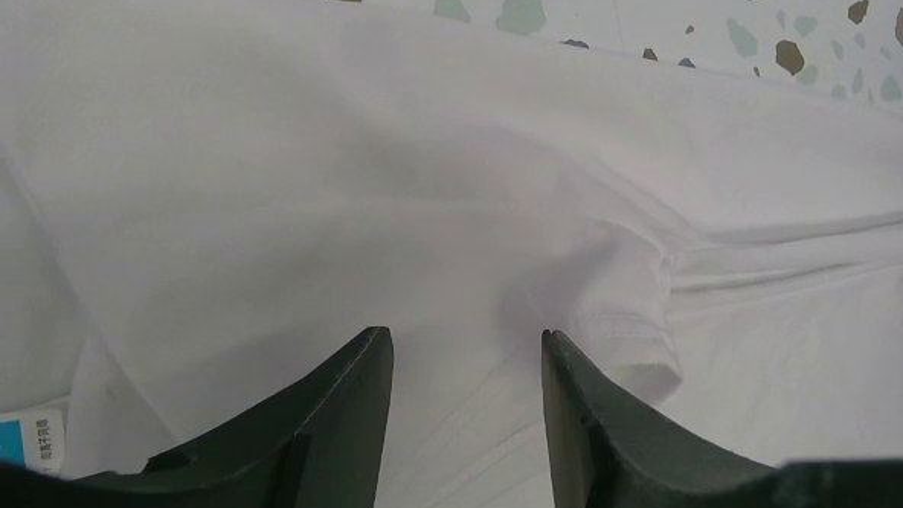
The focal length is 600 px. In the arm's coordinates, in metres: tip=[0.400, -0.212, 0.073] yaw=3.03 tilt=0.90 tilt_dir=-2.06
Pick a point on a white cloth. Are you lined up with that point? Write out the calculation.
White cloth: at (249, 177)
Spot straight below the gripper: (393, 309)
Offset right in the picture ≈ -0.046 m
Offset up in the picture ≈ 0.043 m
Picture right, in the arm's axes = (cos(yaw), sin(yaw)) = (cos(3.03), sin(3.03)) = (-0.994, 0.111)
Picture up, in the arm's axes = (-sin(yaw), cos(yaw)) = (-0.111, -0.994)
Move = offset right · picture right + offset up · picture up = -0.046 · (-0.994, 0.111) + 0.043 · (-0.111, -0.994) = (0.041, -0.048) m
Target = tip + move = (0.400, -0.212) + (0.041, -0.048) = (0.441, -0.260) m
Distance to move = √(0.041² + (-0.048)²) = 0.063 m
Lined up (within 0.02 m)? 0.063 ≥ 0.02, so no
